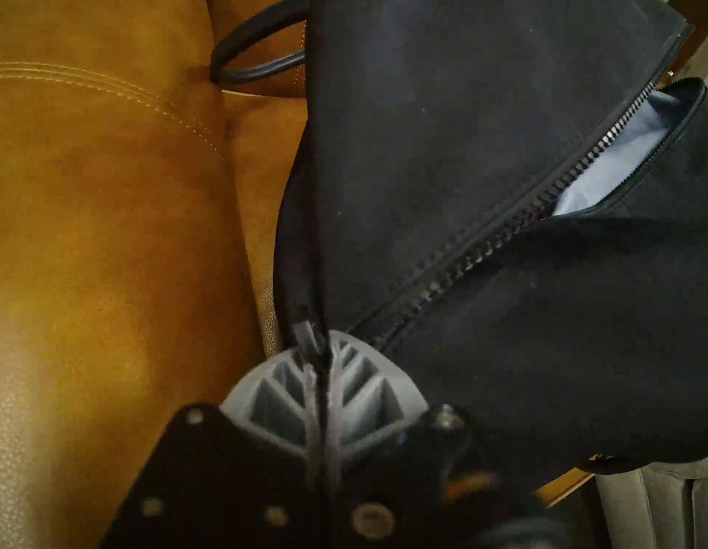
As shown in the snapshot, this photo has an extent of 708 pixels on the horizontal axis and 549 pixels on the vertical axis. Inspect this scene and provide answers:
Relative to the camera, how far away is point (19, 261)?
0.376 feet

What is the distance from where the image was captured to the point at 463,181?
0.419 feet

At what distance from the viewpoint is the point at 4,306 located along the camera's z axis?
4.19 inches

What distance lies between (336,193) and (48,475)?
14.3 cm

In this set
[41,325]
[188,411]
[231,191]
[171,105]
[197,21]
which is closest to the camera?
[188,411]

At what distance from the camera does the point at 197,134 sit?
0.215 meters

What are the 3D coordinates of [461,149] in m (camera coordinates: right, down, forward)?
(0.040, -0.046, 0.129)

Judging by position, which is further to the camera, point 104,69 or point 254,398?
point 104,69

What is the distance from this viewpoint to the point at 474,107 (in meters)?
0.131

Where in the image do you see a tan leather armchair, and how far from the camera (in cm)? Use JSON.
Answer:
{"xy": [48, 192], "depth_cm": 13.0}

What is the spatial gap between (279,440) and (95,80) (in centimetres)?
20.8

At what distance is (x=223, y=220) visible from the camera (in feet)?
0.705

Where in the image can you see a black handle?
[259,24]

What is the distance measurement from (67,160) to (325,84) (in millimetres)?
123

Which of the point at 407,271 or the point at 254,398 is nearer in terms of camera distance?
the point at 254,398

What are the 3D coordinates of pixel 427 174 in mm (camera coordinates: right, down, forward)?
(27, -36, 130)

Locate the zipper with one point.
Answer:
(491, 244)

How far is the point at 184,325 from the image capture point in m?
0.155

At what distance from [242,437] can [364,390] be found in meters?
0.032

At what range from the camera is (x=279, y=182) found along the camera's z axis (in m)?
0.335
